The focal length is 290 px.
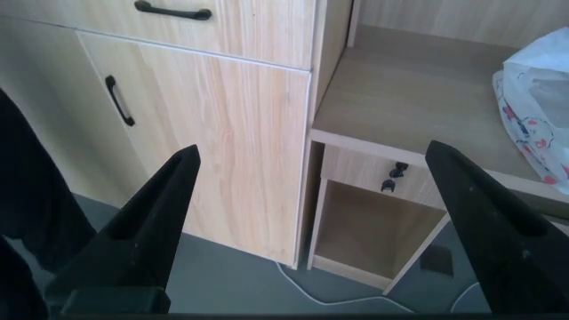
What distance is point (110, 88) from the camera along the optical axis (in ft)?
1.916

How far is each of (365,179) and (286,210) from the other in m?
0.236

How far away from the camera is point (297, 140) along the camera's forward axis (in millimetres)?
549

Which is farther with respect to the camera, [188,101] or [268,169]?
[268,169]

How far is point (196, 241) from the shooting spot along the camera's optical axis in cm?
110.2

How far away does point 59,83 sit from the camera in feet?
2.157

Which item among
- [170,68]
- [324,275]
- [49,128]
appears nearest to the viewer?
[170,68]

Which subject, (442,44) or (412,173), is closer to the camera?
(412,173)

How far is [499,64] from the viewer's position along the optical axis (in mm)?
661

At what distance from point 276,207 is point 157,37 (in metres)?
0.456

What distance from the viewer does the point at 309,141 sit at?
0.552 meters

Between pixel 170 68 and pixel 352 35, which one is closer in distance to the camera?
pixel 170 68

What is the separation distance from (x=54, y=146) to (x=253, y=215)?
68.0 cm

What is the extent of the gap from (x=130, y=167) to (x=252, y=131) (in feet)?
1.560

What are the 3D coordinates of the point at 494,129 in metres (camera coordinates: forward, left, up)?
(0.527, -0.386, 0.072)

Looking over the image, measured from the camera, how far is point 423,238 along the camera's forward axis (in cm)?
70.5

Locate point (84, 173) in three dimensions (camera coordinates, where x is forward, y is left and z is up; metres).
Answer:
(0.993, 0.680, -0.017)

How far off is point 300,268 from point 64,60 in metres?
0.898

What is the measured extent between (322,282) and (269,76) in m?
0.789

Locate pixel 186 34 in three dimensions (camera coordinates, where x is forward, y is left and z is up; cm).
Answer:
(45.8, 15.4, 21.3)

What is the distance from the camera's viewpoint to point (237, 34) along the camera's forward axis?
1.411ft

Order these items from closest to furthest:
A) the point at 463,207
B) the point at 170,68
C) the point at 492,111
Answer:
the point at 463,207 < the point at 170,68 < the point at 492,111

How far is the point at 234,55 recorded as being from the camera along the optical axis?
45.8 cm
